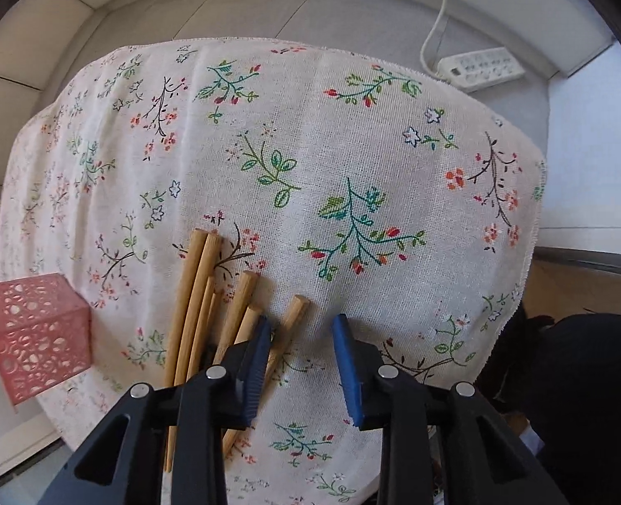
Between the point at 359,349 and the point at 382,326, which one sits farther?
the point at 382,326

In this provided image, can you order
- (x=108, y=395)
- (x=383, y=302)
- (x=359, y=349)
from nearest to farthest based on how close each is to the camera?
(x=359, y=349) < (x=383, y=302) < (x=108, y=395)

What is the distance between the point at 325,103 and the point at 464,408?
13.6 centimetres

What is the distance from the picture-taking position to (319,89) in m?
0.113

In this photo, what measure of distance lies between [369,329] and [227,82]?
0.155 metres

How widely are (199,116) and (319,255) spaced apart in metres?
0.104

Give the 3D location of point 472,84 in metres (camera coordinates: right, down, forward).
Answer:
(0.275, -0.286, 0.301)

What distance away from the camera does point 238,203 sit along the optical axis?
0.124m

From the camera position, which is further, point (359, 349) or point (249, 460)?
point (249, 460)

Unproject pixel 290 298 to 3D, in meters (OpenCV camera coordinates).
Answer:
(-0.009, 0.022, 0.122)

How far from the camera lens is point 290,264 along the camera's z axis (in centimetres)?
12.2

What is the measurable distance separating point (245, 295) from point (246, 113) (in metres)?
0.095

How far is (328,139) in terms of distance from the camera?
0.376 feet

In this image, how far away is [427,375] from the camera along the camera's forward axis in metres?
0.114

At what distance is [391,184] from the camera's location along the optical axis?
11.1 centimetres

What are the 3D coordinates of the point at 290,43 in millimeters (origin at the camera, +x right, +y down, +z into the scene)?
(-11, -129, 120)

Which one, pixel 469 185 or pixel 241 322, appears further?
pixel 241 322

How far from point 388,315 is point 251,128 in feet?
0.378

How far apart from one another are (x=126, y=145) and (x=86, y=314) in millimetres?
135

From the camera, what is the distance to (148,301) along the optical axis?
0.136 m

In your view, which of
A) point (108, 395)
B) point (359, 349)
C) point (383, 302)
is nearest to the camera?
point (359, 349)

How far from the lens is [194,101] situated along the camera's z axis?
0.401ft

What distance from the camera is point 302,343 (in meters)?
0.122
